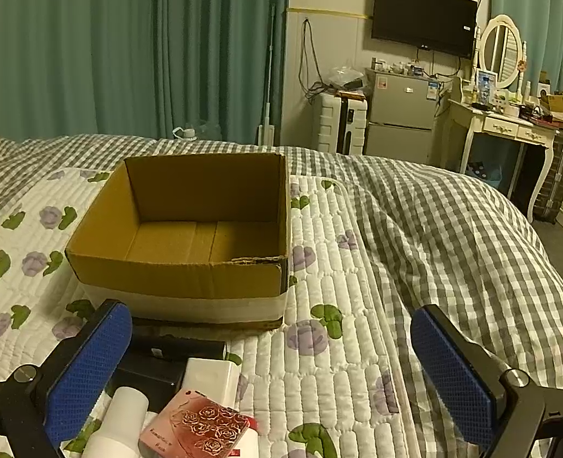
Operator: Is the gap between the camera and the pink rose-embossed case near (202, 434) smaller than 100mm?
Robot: Nope.
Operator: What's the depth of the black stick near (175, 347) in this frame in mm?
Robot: 297
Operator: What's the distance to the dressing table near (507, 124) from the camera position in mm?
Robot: 1602
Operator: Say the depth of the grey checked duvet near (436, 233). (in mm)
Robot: 381
